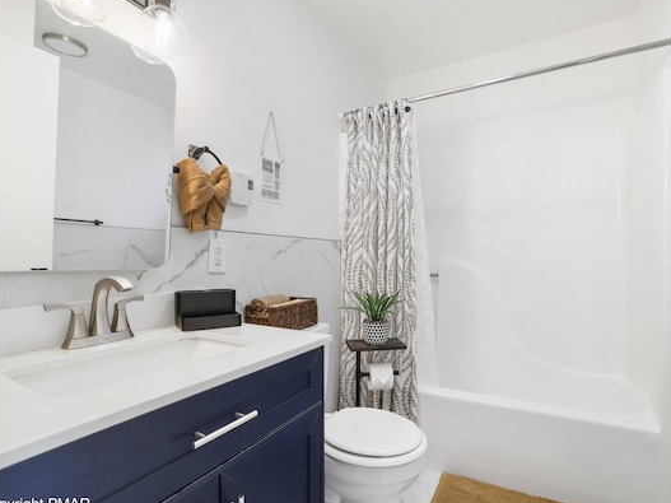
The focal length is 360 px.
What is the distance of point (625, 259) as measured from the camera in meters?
2.15

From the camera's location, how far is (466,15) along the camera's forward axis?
213cm

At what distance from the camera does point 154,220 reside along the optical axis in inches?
47.6

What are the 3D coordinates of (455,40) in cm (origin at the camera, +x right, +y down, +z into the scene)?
(79, -139, 237)

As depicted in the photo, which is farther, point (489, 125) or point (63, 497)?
point (489, 125)

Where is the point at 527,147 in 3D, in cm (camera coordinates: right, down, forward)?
(131, -71, 245)

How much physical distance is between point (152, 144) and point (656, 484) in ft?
7.69

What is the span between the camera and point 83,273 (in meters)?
1.04

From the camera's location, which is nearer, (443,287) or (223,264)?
(223,264)

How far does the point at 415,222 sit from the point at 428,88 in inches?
52.4

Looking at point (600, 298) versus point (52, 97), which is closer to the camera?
point (52, 97)

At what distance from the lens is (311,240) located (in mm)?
1979

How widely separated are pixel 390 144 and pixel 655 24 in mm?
1405

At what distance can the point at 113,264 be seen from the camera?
1.09 meters

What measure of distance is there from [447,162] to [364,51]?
0.98 m

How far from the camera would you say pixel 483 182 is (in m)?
2.56

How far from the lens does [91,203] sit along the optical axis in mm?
1062

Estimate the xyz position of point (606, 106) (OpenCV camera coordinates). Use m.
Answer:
(1.69, -0.90, 2.24)

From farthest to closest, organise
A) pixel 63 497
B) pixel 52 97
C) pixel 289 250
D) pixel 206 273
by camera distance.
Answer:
pixel 289 250 > pixel 206 273 > pixel 52 97 > pixel 63 497

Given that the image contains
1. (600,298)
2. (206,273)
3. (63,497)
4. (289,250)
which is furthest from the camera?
(600,298)

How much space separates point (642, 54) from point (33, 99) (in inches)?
111

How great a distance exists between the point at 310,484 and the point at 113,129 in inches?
48.2

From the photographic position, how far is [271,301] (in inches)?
61.2
